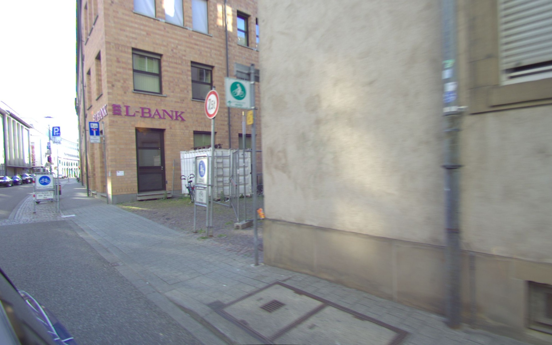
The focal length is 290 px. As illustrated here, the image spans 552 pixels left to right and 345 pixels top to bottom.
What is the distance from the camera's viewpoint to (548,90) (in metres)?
2.06

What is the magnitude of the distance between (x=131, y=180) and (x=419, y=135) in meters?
13.7

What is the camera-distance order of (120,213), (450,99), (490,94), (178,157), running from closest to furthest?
(490,94) < (450,99) < (120,213) < (178,157)

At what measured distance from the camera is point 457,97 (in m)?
2.38

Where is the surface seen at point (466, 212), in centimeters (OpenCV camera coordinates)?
(161, 33, 238)

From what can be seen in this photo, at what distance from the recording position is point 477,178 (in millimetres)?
2406

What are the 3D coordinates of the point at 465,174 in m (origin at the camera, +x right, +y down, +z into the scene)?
(1.61, 0.02, 2.38)

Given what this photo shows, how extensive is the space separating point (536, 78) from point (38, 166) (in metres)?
97.9

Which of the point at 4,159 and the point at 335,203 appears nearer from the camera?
the point at 335,203

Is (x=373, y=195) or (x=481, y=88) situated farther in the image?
(x=373, y=195)

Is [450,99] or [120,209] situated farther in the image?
[120,209]

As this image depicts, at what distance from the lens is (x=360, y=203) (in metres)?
3.21

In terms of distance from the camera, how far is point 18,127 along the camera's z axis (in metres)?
57.7

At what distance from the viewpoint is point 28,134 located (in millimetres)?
66109

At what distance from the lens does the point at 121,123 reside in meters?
13.4

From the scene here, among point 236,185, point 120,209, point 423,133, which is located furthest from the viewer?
point 120,209

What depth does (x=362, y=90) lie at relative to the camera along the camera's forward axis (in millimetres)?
3166

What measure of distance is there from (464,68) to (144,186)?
14588mm

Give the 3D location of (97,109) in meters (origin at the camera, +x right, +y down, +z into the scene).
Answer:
(-9.32, -3.20, 15.33)

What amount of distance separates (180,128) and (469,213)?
1471cm

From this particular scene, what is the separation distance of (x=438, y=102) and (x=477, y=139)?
455mm

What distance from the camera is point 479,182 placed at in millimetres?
2412

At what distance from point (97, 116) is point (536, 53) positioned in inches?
690
